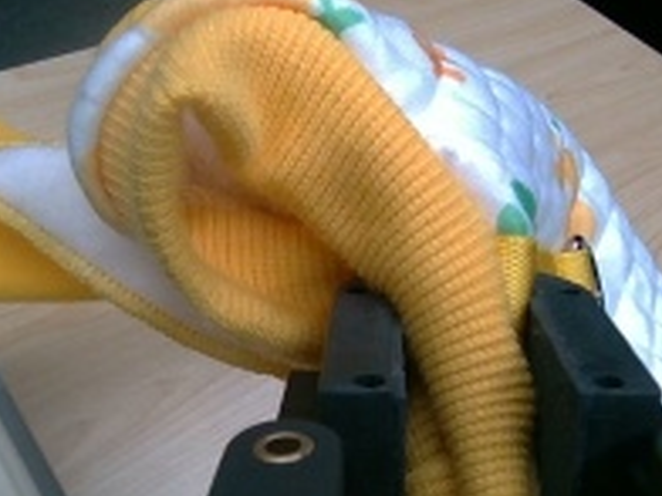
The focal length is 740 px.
> Who's closer to the camera, point (207, 463) or point (406, 180)? Reply in plain English.
Comparing point (207, 463) and point (406, 180), the smaller distance from the camera belongs to point (406, 180).
> what depth is point (119, 8) at
Reply in plain English.
Point (119, 8) is at a depth of 1.652 metres.
> Can you tell how far point (363, 109) is from the camera? Reply in plain English.
Looking through the camera, point (363, 109) is about 0.092 metres away.
